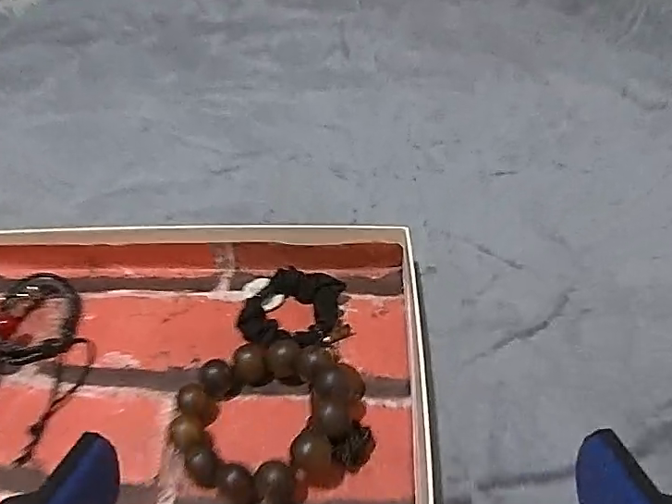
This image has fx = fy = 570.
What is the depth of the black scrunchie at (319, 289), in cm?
34.2
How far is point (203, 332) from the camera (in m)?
0.341
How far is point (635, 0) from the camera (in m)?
0.734
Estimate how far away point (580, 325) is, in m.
0.332
